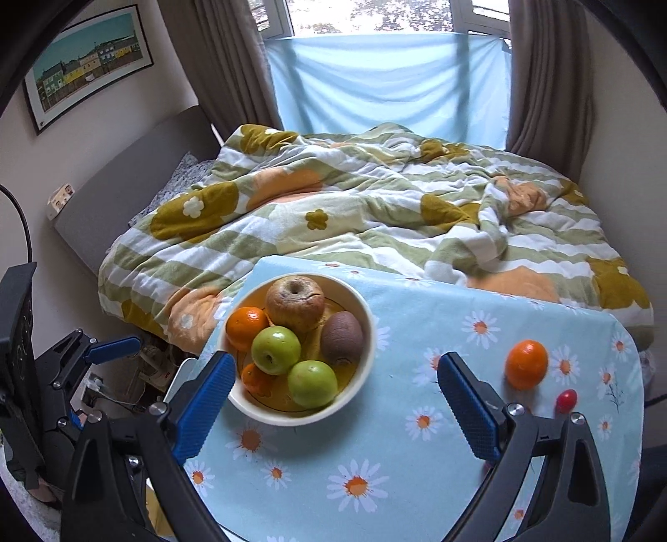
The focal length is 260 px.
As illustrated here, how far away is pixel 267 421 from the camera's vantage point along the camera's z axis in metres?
0.23

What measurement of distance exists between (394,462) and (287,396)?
14.4 centimetres

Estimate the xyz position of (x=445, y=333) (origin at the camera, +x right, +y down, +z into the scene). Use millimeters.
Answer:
(140, 62, 295)

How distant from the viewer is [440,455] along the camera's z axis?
20.9 centimetres

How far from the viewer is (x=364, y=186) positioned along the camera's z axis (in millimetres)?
797

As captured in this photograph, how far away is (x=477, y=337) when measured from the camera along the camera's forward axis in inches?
11.12

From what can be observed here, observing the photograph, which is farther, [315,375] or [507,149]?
[507,149]

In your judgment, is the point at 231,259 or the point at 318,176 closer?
the point at 231,259

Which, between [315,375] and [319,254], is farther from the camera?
[319,254]

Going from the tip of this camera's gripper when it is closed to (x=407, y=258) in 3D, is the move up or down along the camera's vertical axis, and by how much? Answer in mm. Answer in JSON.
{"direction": "up", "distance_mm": 98}

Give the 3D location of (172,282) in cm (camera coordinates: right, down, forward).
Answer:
(-49.3, -0.7, 67.0)

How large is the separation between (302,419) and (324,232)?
556mm

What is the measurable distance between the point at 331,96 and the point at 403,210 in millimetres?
996

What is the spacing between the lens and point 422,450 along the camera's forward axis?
0.22 meters

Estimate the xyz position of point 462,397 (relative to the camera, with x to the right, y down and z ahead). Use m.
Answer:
(0.051, 0.045, 0.085)

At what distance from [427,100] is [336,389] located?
4.703 feet

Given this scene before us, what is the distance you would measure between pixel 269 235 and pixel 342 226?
20.8 cm

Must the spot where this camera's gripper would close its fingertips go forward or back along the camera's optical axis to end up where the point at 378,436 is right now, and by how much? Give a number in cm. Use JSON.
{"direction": "forward", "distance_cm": 10.8}

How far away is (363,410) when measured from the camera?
0.847ft

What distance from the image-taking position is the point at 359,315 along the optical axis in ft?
0.99

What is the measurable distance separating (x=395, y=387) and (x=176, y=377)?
0.902 ft

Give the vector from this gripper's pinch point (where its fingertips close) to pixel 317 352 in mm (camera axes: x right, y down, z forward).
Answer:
(-22, 46, 173)

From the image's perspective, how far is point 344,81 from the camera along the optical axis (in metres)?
1.06

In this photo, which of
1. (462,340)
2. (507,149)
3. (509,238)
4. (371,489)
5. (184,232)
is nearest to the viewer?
(371,489)

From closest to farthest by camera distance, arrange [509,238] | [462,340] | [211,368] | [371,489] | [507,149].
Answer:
[211,368], [371,489], [462,340], [509,238], [507,149]

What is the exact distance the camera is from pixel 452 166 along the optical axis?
84.0 centimetres

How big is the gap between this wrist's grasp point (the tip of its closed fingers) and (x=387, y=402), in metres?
0.17
